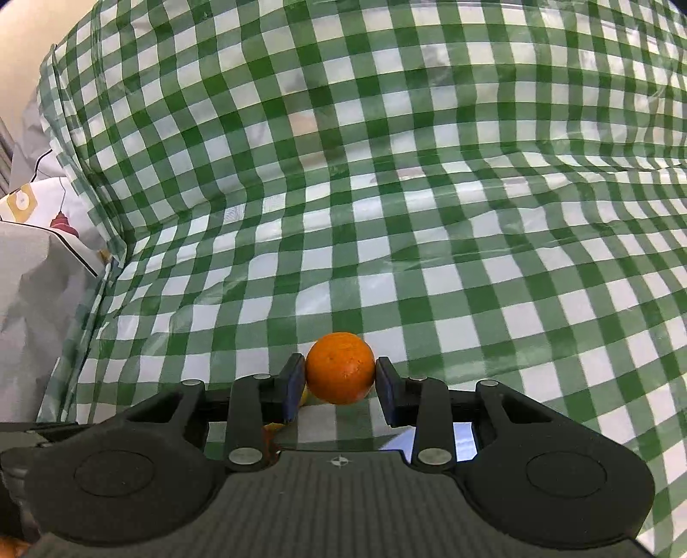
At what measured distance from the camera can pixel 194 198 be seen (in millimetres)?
431

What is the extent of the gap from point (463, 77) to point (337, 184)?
0.224 metres

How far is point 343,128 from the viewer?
14.99 inches

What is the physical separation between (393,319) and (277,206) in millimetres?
237

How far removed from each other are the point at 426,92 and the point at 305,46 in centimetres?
16.1

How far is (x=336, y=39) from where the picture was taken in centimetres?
30.2

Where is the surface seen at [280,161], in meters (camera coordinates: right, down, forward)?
(-0.081, -0.170, 0.406)

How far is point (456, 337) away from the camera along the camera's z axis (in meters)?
0.252

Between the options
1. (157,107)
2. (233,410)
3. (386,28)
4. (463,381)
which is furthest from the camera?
(157,107)

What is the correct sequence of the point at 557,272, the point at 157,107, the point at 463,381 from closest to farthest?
the point at 463,381 < the point at 557,272 < the point at 157,107

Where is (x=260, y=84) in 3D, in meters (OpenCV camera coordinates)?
(-0.100, -0.253, 0.335)

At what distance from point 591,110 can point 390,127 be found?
32.3cm

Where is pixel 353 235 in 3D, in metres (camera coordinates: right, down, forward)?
(0.014, -0.057, 0.350)

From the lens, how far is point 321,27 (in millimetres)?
289

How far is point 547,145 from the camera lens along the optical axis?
0.369 metres

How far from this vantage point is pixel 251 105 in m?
0.355

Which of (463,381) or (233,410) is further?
(463,381)

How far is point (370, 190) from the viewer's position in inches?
15.16

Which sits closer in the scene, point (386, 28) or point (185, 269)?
point (386, 28)

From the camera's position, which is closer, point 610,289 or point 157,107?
point 610,289

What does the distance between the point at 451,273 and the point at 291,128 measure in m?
0.272

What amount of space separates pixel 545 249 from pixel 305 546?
1.093 ft

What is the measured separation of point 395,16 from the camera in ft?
0.923
